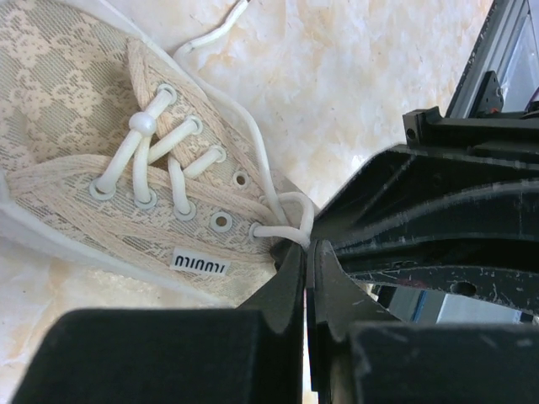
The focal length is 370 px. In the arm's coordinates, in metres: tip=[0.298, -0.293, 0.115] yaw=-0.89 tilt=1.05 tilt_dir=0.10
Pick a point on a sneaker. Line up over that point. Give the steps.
Sneaker: at (106, 170)
Going straight down, the gripper lands at: (269, 240)
Gap right in the image ≈ -0.064 m
Gap up in the image ≈ 0.032 m
Image right, in the arm's axes = (cos(yaw), sin(yaw)) = (cos(-0.89), sin(-0.89)) = (0.629, -0.777)
Image up, in the arm's axes = (-sin(yaw), cos(yaw)) = (0.777, 0.629)
Move = gap right × image right + gap up × image up = -0.064 × (0.629, -0.777) + 0.032 × (0.777, 0.629) = (-0.015, 0.070) m
New position = tip + move = (0.298, -0.293) + (-0.015, 0.070) = (0.283, -0.223) m
Distance to move = √((-0.015)² + 0.070²) = 0.072 m
Lined up before moving (within 0.02 m)? 0.072 ≥ 0.02, so no
